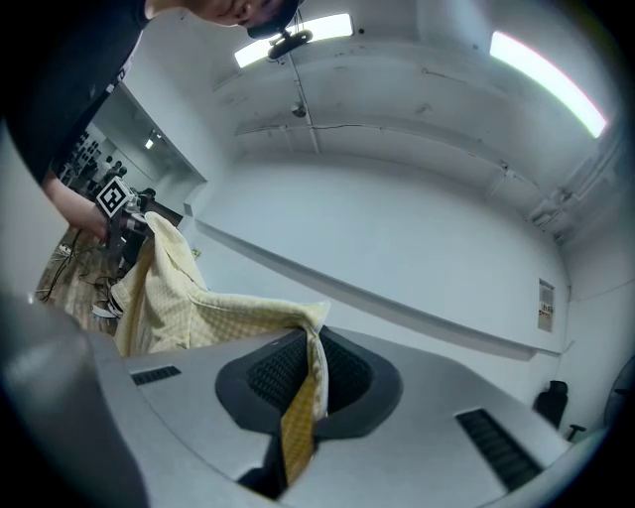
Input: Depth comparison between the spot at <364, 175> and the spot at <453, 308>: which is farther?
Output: the spot at <364, 175>
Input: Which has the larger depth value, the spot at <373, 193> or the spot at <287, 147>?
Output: the spot at <287, 147>
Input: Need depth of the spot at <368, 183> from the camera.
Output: roughly 5.2 feet
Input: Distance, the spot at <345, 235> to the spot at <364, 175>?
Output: roughly 2.8 feet
